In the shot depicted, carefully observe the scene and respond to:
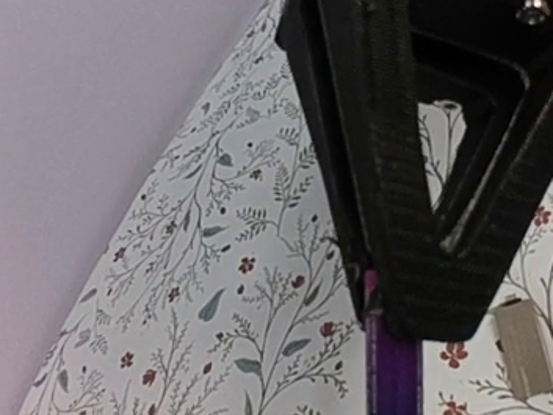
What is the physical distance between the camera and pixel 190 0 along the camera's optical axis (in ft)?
2.37

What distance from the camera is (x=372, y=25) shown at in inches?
3.23

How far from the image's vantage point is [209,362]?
1.312 feet

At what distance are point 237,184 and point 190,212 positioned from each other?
5.9 centimetres

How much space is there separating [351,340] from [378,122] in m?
0.28

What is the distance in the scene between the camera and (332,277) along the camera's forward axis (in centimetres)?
38.3

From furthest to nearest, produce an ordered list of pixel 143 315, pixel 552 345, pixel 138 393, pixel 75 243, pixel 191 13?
pixel 191 13
pixel 75 243
pixel 143 315
pixel 138 393
pixel 552 345

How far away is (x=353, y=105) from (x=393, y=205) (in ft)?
0.06

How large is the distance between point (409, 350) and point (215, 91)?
2.079ft

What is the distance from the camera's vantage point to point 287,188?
476 mm

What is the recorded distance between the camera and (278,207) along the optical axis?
467 mm

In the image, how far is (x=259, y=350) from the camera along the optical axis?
0.38 metres

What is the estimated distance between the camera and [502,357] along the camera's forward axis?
27.3 cm

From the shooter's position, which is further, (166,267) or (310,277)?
(166,267)

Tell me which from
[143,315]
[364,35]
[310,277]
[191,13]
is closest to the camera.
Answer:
[364,35]

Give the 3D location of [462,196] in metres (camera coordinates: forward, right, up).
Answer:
(0.099, 0.036, 0.002)

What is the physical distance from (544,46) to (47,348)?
58.5 cm

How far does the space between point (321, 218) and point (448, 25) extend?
0.34 meters

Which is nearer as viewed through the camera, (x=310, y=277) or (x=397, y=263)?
(x=397, y=263)

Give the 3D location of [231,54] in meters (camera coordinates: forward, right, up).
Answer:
(0.741, -0.068, 0.217)

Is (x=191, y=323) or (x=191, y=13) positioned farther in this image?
(x=191, y=13)

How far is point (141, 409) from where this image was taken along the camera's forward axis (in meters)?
0.41

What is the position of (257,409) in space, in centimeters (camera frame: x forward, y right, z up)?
(34.9, -1.6, -13.7)
